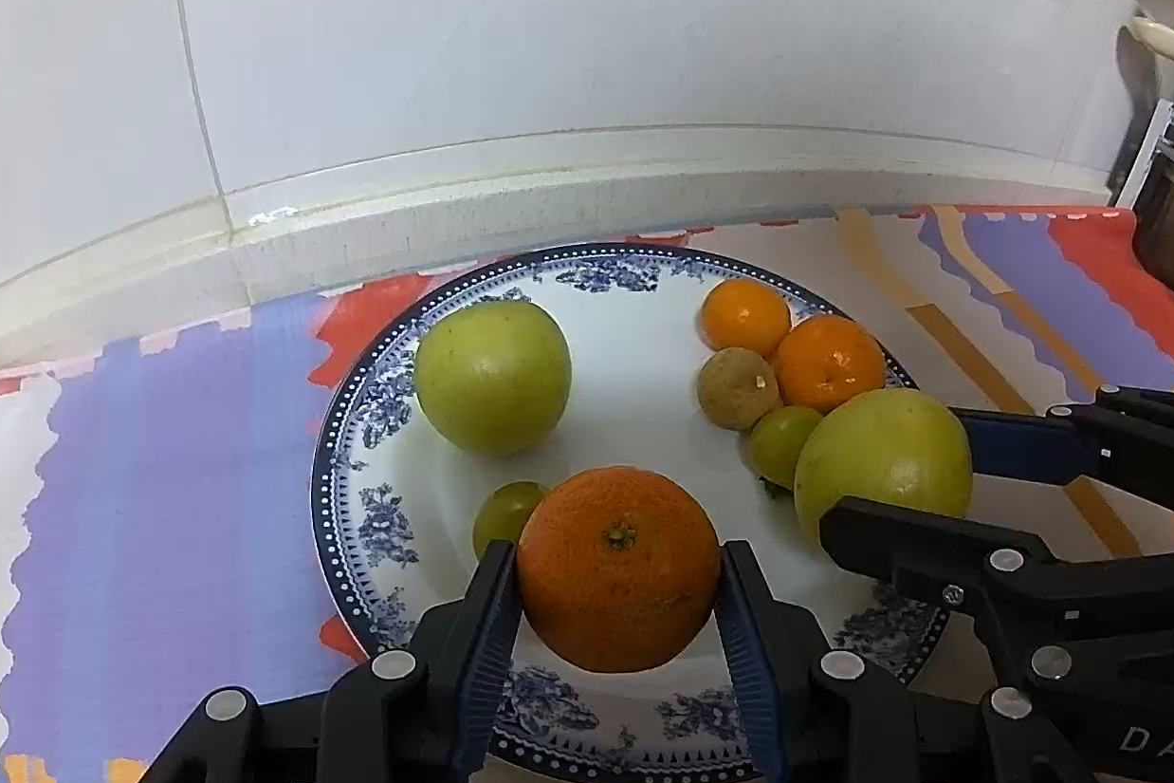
Right or left: which way would the plate near (358, 485) need to move to be horizontally centred in the frame?
[1] right
[2] left
1
In this photo, with respect to the plate near (358, 485), does the big orange near (619, 570) appear left or right?
[1] right
[2] left
1
To be at the big orange near (619, 570), must the small green fruit near (505, 511) go farther from the camera or closer to it?
[1] closer
[2] farther
1
is the plate near (358, 485) farther from the camera than the big orange near (619, 570) or closer? pick one please
[1] farther
[2] closer
1
Please say whether the big orange near (619, 570) is too wide for gripper fingers that open to 26mm.
[1] No
[2] Yes
2
